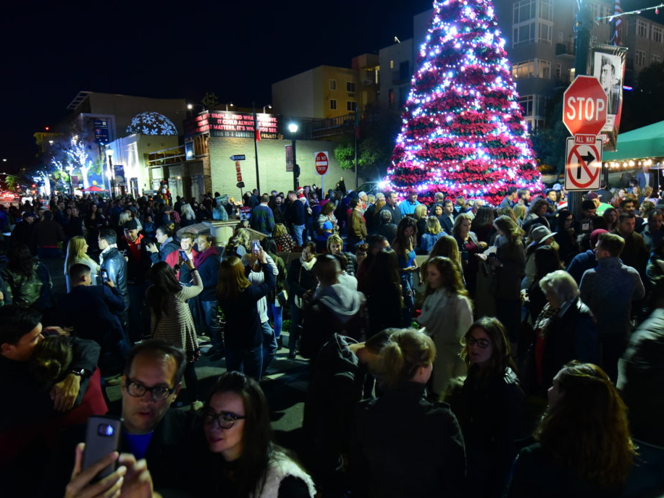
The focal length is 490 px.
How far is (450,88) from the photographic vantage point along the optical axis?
20456mm

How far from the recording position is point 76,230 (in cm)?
1956

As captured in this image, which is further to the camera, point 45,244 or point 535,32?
point 535,32

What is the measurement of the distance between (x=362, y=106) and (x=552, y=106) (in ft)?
95.3

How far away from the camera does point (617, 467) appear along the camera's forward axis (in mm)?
2053

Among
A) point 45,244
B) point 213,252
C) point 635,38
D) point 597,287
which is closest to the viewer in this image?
point 597,287

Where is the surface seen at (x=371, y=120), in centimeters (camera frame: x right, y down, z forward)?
(320, -1037, 4002)

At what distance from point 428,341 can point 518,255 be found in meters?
3.90

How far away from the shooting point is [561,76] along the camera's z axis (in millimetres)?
39253

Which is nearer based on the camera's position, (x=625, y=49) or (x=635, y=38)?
(x=625, y=49)

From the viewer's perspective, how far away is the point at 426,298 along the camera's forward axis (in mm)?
4395

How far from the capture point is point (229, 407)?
1.92m

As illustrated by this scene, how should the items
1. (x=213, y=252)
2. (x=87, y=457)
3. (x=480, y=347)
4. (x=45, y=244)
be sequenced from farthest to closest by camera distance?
1. (x=45, y=244)
2. (x=213, y=252)
3. (x=480, y=347)
4. (x=87, y=457)

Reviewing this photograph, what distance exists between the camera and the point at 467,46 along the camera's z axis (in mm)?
20265

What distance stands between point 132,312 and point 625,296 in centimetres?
720

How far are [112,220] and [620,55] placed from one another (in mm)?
16036

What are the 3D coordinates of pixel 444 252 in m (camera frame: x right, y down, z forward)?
(1.19, 0.04, 5.19)

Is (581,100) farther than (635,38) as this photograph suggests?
No

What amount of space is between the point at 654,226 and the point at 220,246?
6.91 m

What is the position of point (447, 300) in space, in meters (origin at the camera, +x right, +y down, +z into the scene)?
(1.00, 0.44, 4.22)

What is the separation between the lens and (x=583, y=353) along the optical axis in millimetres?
3948

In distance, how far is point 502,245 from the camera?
600 centimetres

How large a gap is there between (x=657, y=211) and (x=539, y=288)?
4673mm
